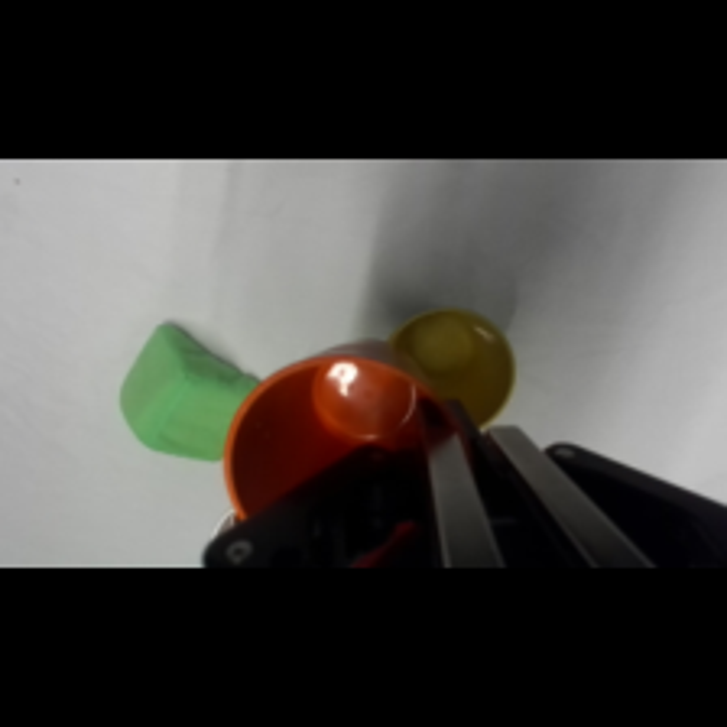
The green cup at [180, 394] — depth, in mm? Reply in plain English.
The green cup at [180, 394] sits 285 mm from the camera.
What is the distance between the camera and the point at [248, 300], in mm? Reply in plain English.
The range from the camera to the point at [248, 300] is 312 mm.
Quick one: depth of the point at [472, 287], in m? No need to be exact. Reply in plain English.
From where the picture was taken, the point at [472, 287] is about 0.29 m away.
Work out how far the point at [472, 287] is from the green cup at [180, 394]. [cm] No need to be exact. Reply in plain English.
Measured in 3D, the distance from the point at [472, 287] to the green cup at [180, 394] is 23 cm.
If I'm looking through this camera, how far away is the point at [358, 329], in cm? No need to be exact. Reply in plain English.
The camera sees the point at [358, 329] at a depth of 31 cm.
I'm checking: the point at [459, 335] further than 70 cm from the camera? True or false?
false
